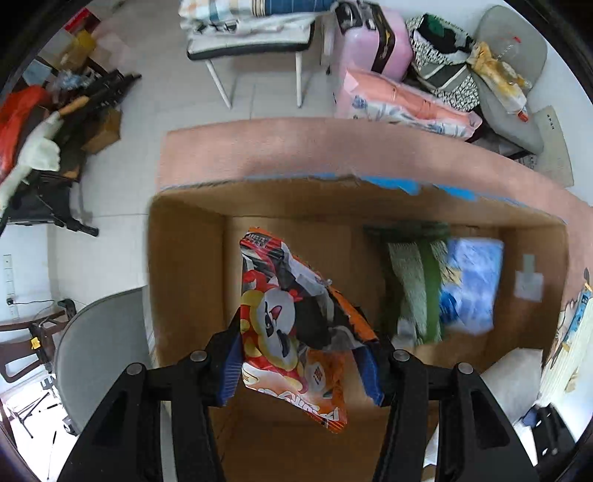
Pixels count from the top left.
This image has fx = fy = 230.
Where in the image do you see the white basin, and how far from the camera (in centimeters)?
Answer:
not in this picture
closer one? the open cardboard box at pixel 185,274 / the point at 287,234
Answer:
the open cardboard box at pixel 185,274
I need to know: is the point at 480,293 nearer the camera than the orange snack bag is? Answer yes or no.
Answer:
no
